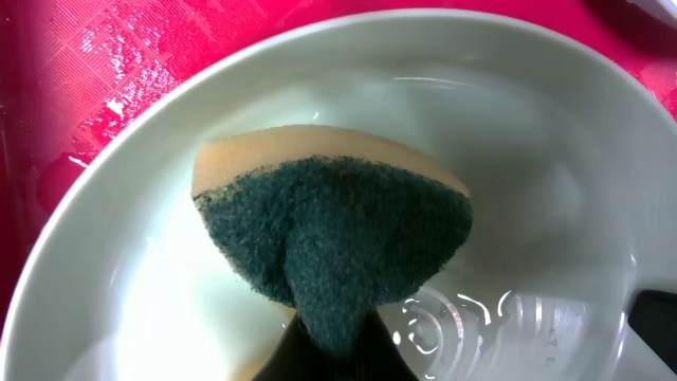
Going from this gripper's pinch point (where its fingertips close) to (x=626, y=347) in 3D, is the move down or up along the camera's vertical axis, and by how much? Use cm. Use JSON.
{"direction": "down", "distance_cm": 1.9}

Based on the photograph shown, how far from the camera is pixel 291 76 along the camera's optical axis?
8.2 centimetres

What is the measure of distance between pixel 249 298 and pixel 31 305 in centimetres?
4.9

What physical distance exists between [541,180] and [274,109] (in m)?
0.081

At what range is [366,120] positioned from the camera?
8.9cm

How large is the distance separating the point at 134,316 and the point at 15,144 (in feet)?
0.165

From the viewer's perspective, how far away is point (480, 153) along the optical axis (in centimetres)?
9.9

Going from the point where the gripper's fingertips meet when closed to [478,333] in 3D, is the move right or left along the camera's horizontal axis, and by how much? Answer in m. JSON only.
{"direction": "right", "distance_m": 0.046}

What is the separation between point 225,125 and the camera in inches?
3.25

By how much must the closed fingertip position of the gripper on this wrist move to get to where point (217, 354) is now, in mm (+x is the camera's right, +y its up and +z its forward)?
(-34, -13, 3)

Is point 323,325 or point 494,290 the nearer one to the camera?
point 323,325

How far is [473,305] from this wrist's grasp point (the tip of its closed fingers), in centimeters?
4.6

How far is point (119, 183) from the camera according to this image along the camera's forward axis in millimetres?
81

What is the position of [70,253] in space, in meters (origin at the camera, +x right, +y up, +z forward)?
(-0.064, -0.015, 0.081)

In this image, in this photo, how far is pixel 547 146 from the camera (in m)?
0.102

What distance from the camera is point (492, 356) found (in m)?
0.113

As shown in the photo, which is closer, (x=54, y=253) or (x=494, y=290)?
(x=54, y=253)

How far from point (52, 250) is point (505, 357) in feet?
0.438

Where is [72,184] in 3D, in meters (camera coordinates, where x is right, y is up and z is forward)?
(-0.065, 0.002, 0.082)

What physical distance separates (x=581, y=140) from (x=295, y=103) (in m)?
0.087

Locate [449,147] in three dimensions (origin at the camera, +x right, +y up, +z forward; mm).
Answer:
(31, 12, 97)

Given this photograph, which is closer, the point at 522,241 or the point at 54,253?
the point at 54,253

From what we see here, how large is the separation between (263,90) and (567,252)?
10.5 cm

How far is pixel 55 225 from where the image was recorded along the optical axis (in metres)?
0.078

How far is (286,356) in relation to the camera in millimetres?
63
